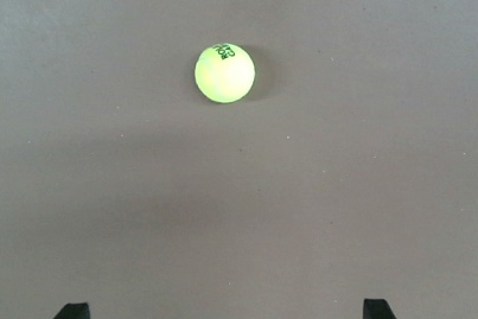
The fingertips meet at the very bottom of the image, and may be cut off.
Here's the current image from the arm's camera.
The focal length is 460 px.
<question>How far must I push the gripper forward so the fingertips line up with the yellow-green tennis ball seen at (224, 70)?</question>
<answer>About 35.1 cm</answer>
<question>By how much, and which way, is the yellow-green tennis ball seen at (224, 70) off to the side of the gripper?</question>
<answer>2.7 cm left</answer>
